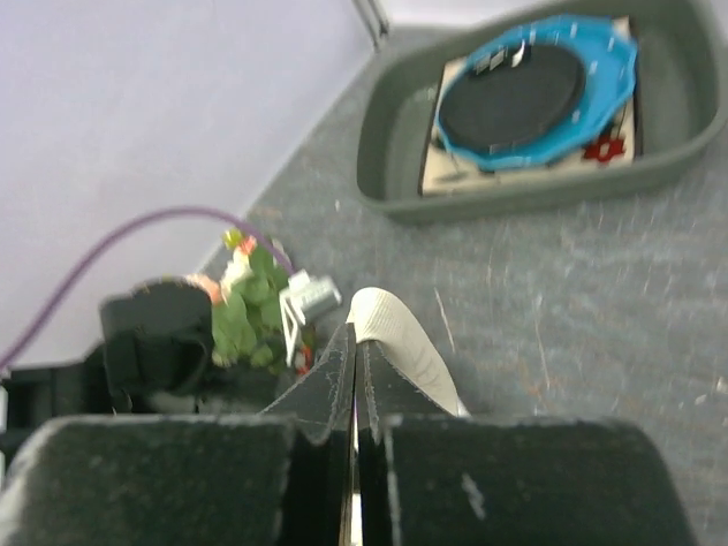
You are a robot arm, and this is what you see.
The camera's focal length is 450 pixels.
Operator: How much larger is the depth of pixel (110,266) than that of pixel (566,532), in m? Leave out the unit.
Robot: 0.608
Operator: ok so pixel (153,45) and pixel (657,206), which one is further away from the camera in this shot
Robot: pixel (153,45)
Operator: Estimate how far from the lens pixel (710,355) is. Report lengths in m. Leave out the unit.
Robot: 0.332
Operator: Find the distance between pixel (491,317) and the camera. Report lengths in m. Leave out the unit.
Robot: 0.423
